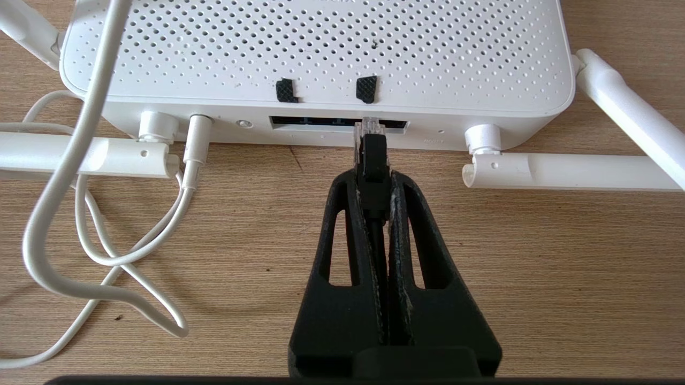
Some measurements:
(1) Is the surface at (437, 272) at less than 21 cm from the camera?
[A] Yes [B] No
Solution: A
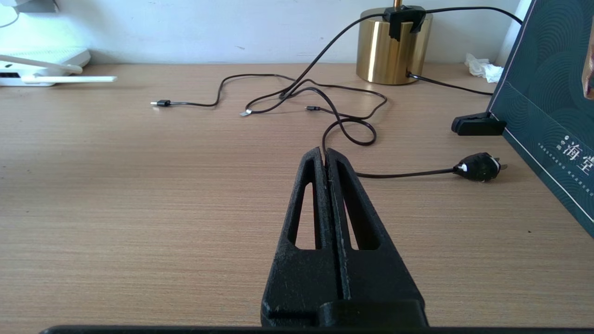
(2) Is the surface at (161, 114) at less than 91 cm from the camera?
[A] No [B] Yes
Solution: B
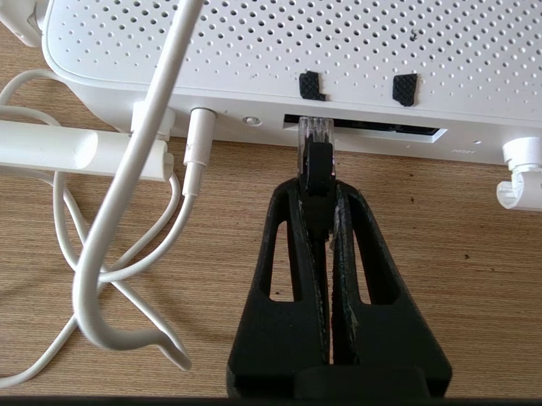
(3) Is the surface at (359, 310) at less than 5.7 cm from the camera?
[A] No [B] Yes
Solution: A
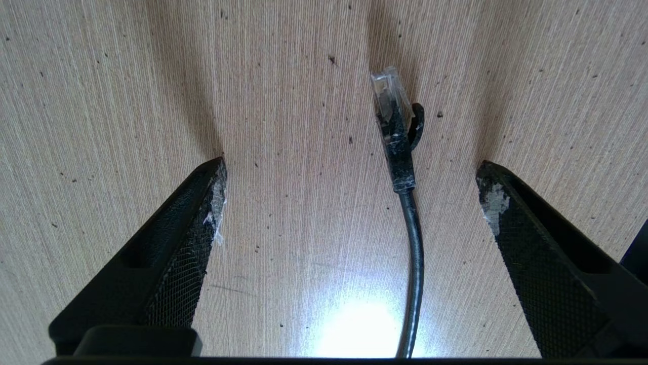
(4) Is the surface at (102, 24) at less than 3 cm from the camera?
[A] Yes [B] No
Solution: B
